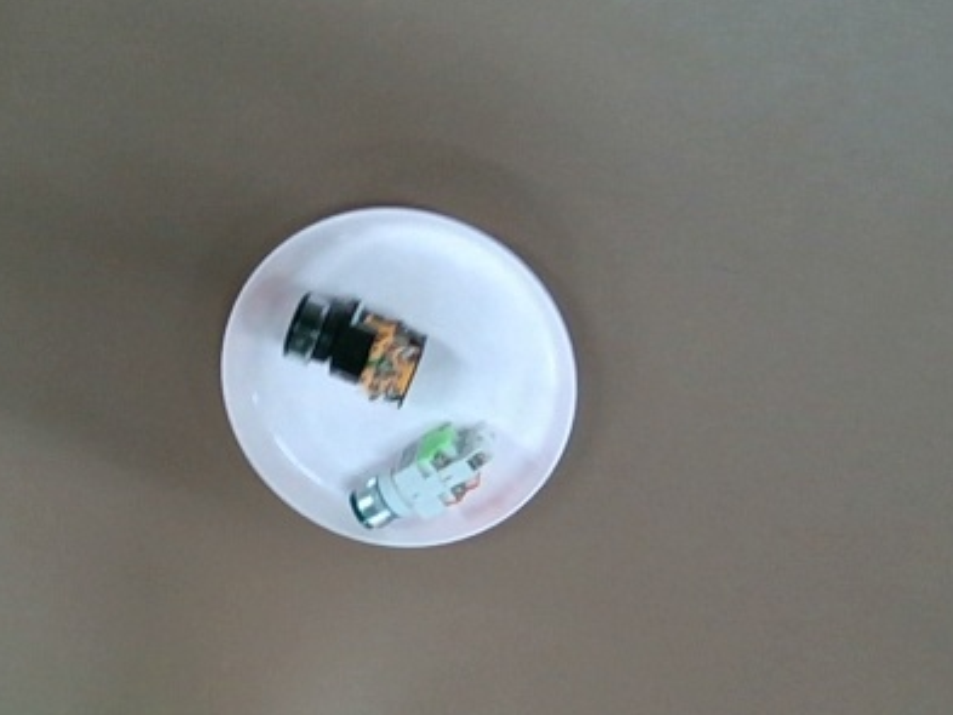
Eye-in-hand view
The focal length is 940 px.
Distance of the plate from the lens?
48.5 cm.

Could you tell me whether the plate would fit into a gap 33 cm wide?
Yes.

